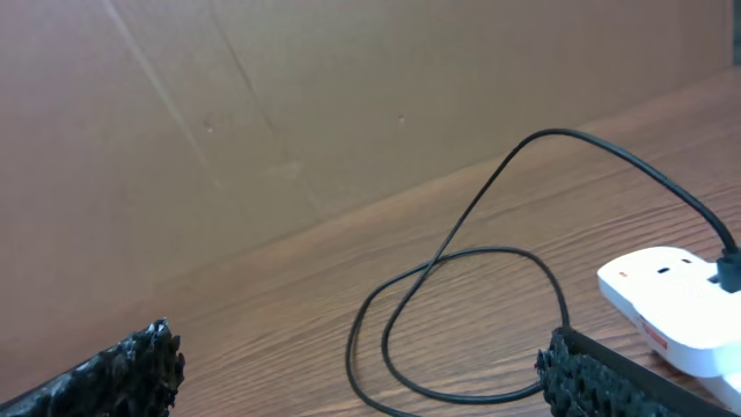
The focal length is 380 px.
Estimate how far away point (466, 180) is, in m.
0.576
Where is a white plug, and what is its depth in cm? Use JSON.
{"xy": [660, 285], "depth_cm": 25.9}
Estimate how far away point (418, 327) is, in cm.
35.8
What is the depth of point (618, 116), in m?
0.547
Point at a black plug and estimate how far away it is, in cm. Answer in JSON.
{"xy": [730, 262], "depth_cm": 19.6}
